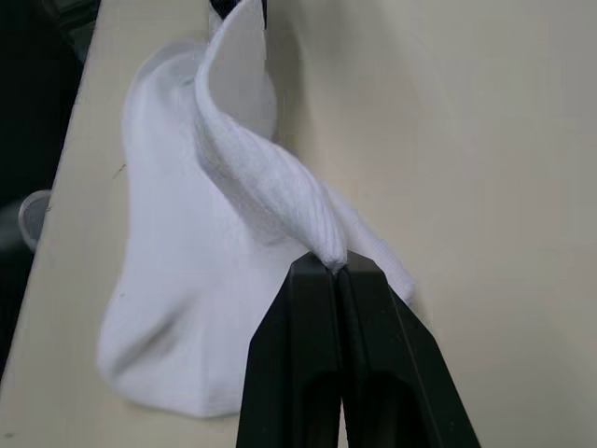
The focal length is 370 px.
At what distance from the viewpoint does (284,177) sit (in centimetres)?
9.5

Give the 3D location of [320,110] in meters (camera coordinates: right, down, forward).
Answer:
(0.012, -0.060, 0.197)

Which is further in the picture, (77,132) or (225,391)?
(77,132)

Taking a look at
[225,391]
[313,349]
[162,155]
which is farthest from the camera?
[162,155]

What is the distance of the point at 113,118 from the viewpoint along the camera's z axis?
0.720 feet

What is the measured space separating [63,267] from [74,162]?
2.51 inches

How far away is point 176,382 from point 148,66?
184 mm

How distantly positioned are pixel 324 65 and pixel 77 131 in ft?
0.499

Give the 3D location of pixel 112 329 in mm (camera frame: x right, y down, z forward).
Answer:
(-76, 44, 148)

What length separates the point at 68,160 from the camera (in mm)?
207

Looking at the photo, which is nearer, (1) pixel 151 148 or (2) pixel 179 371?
(2) pixel 179 371

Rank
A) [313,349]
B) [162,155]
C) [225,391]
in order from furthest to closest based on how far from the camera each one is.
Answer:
1. [162,155]
2. [225,391]
3. [313,349]

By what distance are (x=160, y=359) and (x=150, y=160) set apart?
10.3 cm

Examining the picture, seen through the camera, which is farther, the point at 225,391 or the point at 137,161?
the point at 137,161

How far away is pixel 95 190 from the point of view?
19.9 cm

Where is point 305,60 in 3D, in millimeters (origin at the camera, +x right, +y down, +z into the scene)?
(4, -96, 216)

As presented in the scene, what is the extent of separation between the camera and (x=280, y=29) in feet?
0.762

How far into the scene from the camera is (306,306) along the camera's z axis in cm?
6.7

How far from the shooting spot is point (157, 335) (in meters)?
0.144

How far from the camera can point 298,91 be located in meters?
0.203

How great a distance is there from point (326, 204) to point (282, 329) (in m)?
0.036

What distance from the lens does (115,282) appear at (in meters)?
0.174

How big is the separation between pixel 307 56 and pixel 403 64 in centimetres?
5.7
